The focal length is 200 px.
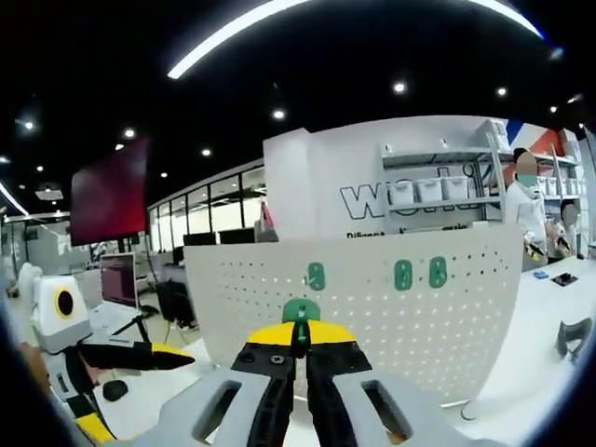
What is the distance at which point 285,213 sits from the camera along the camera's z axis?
9.071 ft

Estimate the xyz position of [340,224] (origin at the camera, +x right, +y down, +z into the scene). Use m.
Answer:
(0.546, -0.079, 2.709)

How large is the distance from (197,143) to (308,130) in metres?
2.328

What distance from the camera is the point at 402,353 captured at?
241mm

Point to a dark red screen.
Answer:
(110, 199)

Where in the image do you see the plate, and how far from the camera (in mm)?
(372, 317), 262 mm

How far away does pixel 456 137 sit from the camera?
1.900 m

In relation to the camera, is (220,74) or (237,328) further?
(220,74)

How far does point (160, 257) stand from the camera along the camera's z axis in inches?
175.26

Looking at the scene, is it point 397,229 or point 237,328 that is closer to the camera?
point 237,328

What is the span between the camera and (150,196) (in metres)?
5.215

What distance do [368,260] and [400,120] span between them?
288.2 cm

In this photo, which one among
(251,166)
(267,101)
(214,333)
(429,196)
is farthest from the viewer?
(251,166)

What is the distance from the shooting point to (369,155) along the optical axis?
97.58 inches

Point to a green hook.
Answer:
(301, 311)

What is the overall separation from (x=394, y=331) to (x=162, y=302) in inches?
113.68

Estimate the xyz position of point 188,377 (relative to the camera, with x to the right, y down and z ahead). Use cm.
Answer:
(-32.1, 42.0, 37.5)

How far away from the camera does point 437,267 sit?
8.65 inches

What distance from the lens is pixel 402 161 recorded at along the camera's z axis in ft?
6.585

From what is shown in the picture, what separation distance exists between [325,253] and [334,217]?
8.191 ft
